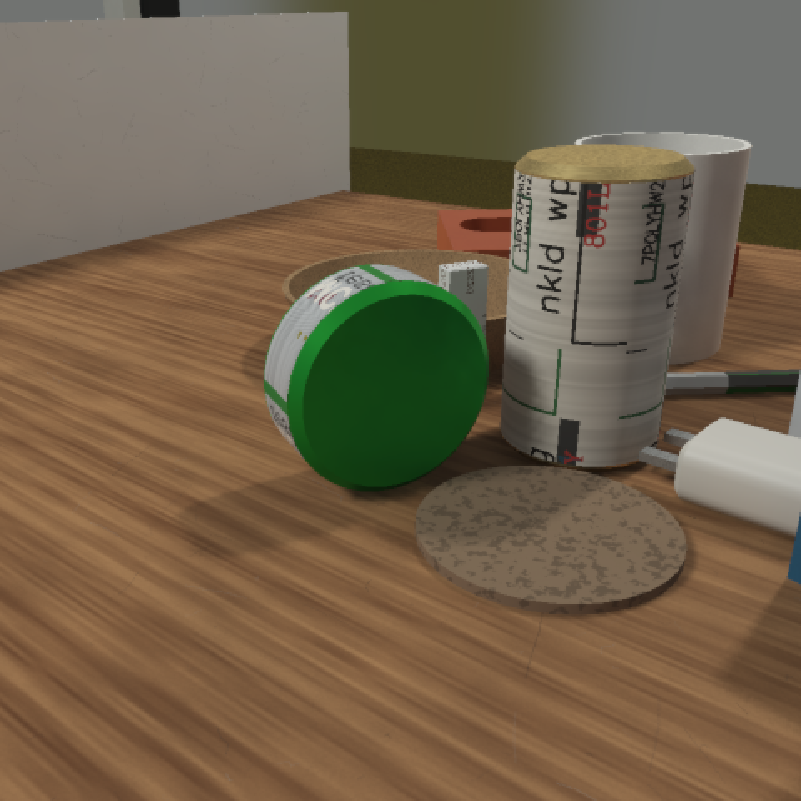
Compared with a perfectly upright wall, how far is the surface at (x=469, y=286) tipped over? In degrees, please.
0°
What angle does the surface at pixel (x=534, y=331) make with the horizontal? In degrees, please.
90°
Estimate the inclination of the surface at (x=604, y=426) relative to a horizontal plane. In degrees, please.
90°
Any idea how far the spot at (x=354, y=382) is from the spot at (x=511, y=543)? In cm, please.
7.9 cm
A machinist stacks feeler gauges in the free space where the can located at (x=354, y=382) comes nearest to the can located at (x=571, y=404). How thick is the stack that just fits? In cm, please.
1.6 cm
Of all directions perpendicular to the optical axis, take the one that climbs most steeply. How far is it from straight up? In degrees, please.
23°
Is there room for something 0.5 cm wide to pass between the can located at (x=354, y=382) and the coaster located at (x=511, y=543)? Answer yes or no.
yes
